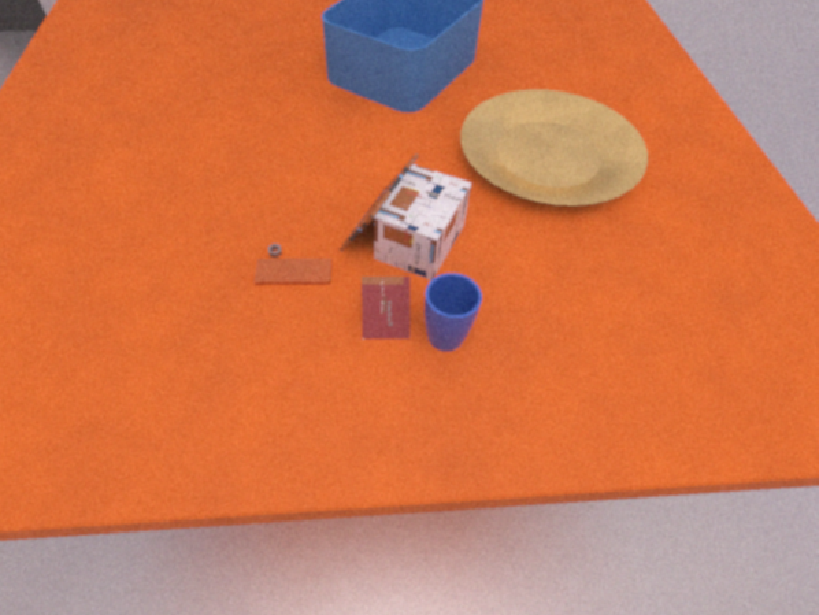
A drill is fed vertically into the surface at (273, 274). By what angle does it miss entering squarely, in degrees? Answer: 2 deg
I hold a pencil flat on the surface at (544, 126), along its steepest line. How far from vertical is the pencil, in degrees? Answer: 88 deg
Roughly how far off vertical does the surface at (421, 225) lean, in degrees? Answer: 88 deg
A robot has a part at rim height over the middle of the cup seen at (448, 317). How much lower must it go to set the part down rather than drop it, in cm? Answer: 6.1 centimetres
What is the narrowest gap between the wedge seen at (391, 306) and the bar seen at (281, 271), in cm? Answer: 3.8 centimetres
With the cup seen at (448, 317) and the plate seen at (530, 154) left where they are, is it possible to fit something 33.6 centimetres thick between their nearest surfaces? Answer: No
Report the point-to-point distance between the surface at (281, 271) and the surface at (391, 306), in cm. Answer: 12.0 centimetres
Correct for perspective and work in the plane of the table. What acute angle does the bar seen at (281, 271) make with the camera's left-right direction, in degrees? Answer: 3 deg
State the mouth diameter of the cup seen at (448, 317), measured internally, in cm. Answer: 4.1 centimetres
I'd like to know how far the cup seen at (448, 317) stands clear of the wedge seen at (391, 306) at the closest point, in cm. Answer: 1.5 centimetres
